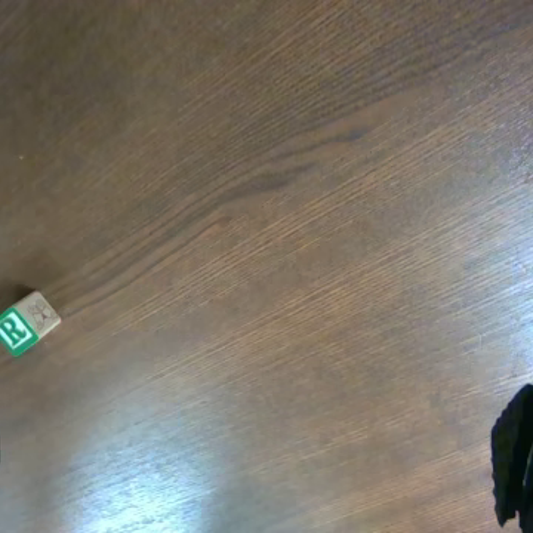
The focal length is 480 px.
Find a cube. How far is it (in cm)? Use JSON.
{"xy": [28, 320], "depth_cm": 33.9}
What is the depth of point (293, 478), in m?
0.36
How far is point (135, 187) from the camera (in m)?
0.32
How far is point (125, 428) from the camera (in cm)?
38.4
